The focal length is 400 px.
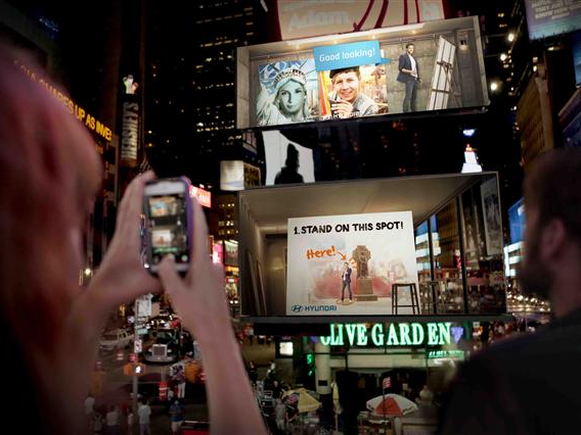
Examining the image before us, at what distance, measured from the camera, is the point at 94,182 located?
1.18 m

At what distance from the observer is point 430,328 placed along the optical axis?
1205cm

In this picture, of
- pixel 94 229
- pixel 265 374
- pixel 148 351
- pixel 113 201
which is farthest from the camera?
pixel 113 201

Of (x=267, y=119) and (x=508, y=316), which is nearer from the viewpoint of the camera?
(x=508, y=316)

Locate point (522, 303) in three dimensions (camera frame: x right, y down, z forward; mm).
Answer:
(46052, 17172, 78387)

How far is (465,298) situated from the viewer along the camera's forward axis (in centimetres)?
1122

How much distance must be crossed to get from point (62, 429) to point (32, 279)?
35cm

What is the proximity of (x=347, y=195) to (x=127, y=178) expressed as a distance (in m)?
54.4

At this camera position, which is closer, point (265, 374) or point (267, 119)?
point (267, 119)

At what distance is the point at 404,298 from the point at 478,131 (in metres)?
6.69

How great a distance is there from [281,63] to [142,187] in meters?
11.4

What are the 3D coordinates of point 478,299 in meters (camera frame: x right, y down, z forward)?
(5.18, 2.27, 10.91)

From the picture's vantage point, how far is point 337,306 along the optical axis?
11215mm

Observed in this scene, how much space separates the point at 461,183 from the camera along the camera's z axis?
999 cm

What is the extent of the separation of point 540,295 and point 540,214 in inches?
14.9

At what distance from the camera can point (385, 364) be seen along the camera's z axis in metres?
15.5

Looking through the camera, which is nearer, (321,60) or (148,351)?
(321,60)

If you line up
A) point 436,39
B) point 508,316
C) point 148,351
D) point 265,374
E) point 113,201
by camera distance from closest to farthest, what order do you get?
point 508,316, point 436,39, point 265,374, point 148,351, point 113,201

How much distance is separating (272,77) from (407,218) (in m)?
5.81

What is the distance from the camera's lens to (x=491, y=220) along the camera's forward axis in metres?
9.85

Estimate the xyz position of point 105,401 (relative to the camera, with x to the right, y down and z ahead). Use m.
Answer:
(-10.26, 10.27, 22.48)

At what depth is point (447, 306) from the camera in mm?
12714

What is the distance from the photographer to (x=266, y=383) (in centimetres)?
1902
